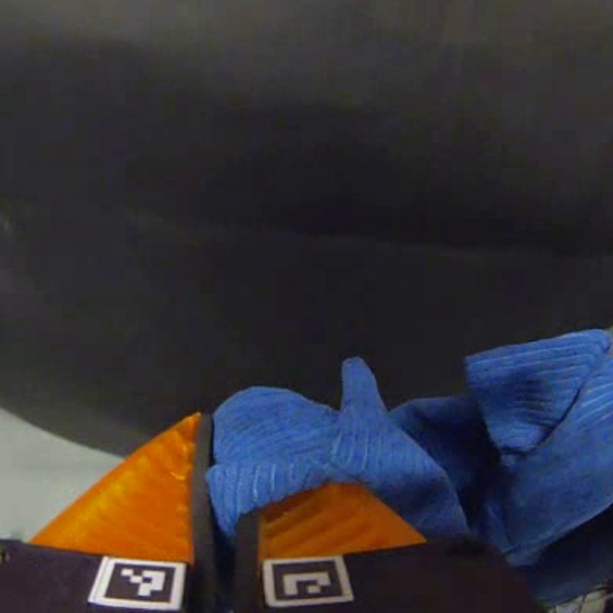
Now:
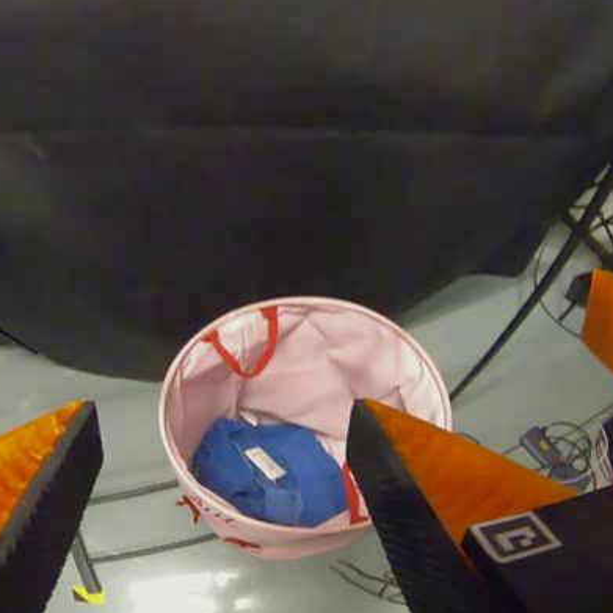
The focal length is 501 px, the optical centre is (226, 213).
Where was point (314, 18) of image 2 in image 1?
[370, 87]
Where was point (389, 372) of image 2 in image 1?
hidden
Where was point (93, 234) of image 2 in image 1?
[64, 322]
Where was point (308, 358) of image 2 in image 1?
hidden
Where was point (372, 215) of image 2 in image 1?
[408, 334]
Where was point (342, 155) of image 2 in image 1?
[382, 268]
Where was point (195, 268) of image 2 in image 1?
[183, 372]
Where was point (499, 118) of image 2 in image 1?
[584, 231]
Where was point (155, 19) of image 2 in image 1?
[150, 73]
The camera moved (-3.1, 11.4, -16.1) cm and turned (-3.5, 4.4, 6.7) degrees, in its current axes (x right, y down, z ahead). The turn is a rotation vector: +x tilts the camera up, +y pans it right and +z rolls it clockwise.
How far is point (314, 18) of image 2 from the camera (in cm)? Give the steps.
Match in image 1: (370, 87)
Lens distortion: too large to triangulate
Depth by eye ≈ 59.3 cm
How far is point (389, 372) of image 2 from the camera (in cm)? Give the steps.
Match in image 1: hidden, so can't triangulate
Depth by eye ≈ 64.8 cm
